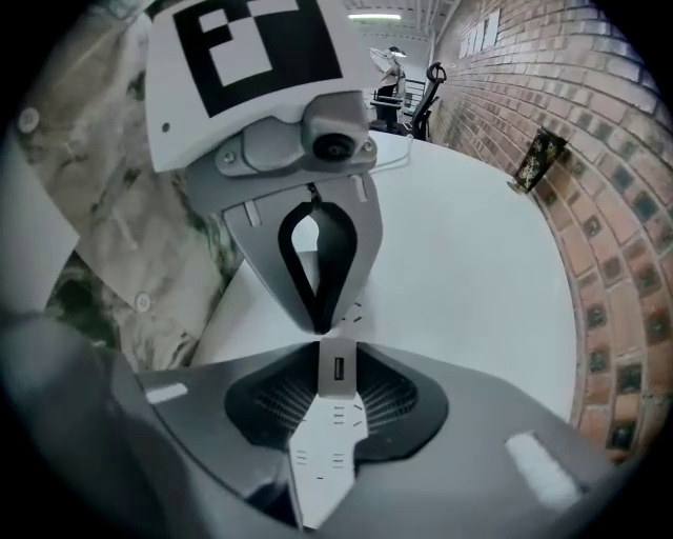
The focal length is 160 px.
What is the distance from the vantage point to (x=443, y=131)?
132.7 cm

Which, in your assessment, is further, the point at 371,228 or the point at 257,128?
the point at 371,228

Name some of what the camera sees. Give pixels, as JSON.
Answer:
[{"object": "brick wall", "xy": [588, 242]}, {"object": "small white charger", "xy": [337, 370]}]

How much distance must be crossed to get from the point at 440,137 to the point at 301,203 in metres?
2.397

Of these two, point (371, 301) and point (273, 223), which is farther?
point (371, 301)

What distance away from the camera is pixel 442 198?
237 millimetres

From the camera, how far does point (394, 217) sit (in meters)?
0.216

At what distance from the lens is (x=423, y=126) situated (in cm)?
101.1

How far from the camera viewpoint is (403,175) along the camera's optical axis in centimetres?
27.1

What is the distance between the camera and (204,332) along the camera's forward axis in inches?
5.84

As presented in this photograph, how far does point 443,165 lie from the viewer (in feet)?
0.970

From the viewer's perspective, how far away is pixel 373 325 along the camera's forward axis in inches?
5.84

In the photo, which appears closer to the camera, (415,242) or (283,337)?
(283,337)

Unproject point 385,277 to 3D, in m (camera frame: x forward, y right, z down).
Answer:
(0.173, 0.053, 0.014)

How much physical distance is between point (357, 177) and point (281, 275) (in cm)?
8.3

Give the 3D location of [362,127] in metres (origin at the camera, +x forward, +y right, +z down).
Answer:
(0.061, 0.011, -0.064)

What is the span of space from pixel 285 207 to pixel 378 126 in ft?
5.356

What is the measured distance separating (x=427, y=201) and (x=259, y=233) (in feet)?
0.840
